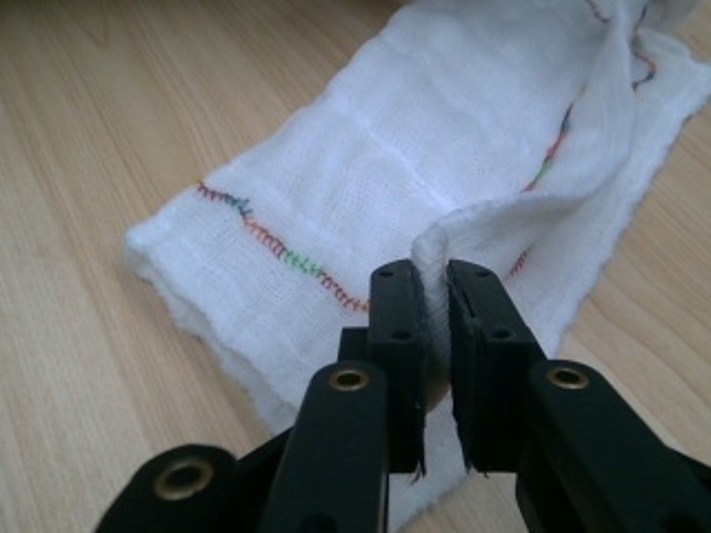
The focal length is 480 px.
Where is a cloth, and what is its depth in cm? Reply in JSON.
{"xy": [474, 149], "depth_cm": 18.3}
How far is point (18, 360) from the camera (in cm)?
13.4
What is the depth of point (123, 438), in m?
0.129
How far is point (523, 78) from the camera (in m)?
0.204
